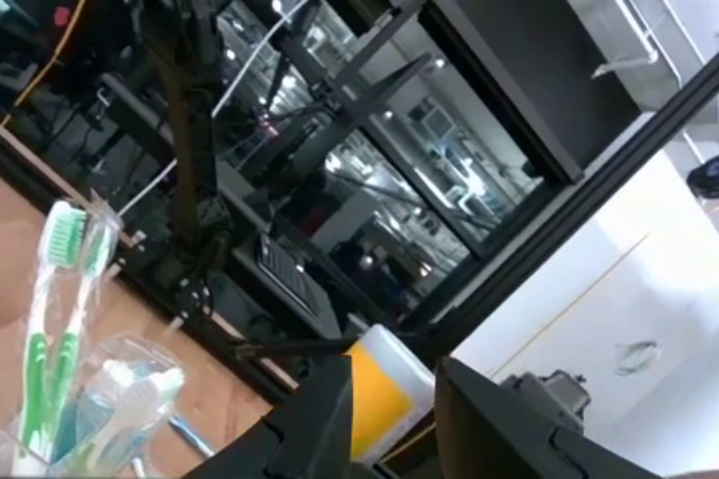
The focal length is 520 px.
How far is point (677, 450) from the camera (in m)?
3.084
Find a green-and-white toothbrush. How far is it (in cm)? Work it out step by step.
Position in the image: (103, 233)
Opposite edges: (45, 425), (105, 223)
Size in pixels = √((105 - 45)² + (425 - 223)²) = 211 px
Real size ≈ 10.6 cm
Depth = focal length · real size / size in pixels = 520 · 10.6 / 211 = 26.1 cm
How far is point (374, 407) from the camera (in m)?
0.537
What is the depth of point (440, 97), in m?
3.616
